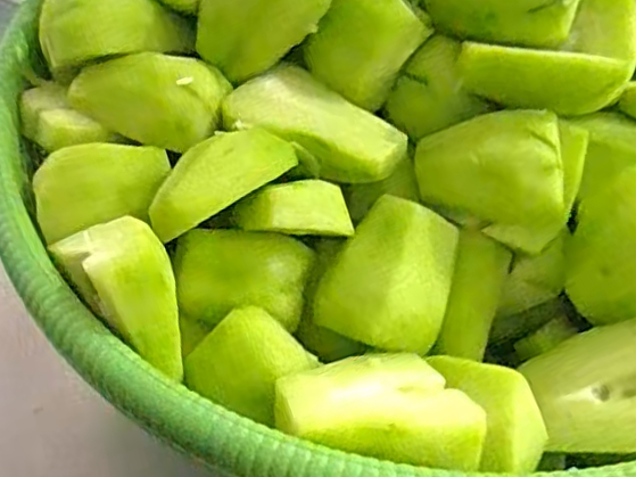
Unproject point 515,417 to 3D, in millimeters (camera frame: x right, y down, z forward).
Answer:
(79, 73, 301)

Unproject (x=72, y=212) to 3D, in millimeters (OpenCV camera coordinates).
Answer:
(-120, -13, 334)

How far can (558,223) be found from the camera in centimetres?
34.7

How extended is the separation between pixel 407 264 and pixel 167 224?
11.3cm

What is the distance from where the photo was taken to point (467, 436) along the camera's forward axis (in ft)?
0.931

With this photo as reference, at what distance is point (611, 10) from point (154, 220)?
26.6 cm

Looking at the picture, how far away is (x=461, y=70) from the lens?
0.364 metres

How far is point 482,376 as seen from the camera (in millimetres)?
316

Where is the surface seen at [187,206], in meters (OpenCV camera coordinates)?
(-0.061, -0.014, 0.322)

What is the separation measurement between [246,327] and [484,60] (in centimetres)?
17.3

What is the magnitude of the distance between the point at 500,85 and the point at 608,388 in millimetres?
149

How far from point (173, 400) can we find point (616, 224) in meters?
0.212

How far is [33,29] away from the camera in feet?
1.320

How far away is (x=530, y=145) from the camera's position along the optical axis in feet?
1.104

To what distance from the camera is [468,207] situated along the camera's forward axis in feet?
1.161

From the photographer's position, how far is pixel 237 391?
1.019ft

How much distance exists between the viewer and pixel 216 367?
0.314m

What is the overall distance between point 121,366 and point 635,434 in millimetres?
211
